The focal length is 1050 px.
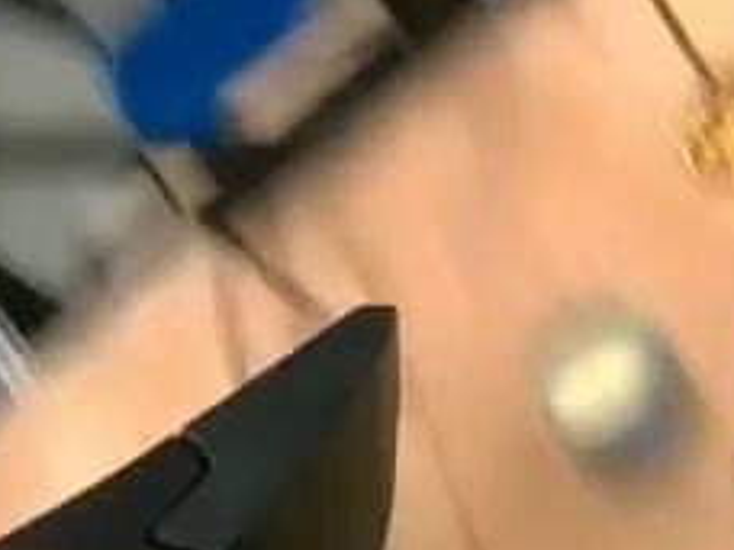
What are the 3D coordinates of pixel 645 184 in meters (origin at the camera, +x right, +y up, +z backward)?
(0.143, 0.046, -0.523)

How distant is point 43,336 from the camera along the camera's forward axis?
2.574 ft

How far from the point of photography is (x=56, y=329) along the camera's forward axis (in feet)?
2.606

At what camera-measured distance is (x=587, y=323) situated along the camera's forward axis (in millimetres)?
498

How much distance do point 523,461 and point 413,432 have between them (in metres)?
0.074

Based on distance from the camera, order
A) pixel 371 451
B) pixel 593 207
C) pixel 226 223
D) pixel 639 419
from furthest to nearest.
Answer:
pixel 226 223 → pixel 593 207 → pixel 639 419 → pixel 371 451

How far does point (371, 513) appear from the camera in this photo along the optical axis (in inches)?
3.66

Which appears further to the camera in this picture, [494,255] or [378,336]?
[494,255]

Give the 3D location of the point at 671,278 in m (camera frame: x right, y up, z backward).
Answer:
(0.143, -0.002, -0.479)

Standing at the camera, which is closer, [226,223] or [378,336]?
[378,336]

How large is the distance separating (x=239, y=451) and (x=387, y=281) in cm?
54.7

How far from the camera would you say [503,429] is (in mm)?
498

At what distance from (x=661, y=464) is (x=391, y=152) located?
1.082ft

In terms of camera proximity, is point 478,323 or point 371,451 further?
point 478,323

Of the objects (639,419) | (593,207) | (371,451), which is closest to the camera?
(371,451)

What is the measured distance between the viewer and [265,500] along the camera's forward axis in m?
0.068

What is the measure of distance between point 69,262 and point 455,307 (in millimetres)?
388

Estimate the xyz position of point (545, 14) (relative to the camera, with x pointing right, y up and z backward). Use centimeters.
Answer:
(11.9, 17.3, -67.1)

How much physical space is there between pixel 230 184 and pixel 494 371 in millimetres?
324

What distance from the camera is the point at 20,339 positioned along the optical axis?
755 mm

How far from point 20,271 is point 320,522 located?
2.403 ft

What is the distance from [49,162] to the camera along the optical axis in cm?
71.8

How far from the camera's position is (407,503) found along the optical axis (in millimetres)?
514
